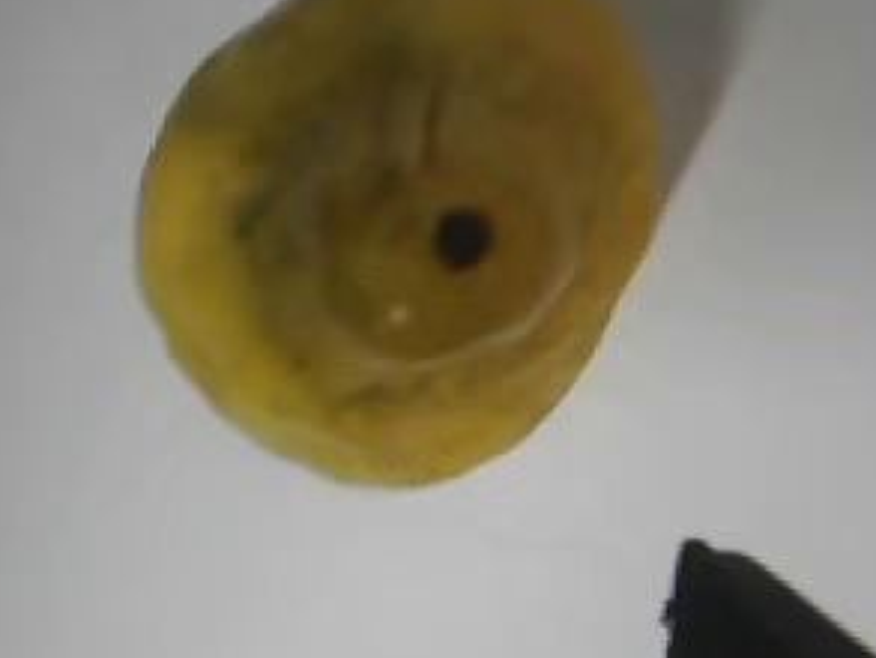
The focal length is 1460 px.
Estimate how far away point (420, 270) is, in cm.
16.9
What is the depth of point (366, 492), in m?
0.245
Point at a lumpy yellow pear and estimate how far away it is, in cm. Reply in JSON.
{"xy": [402, 183], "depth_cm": 16.5}
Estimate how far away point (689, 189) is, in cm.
21.9
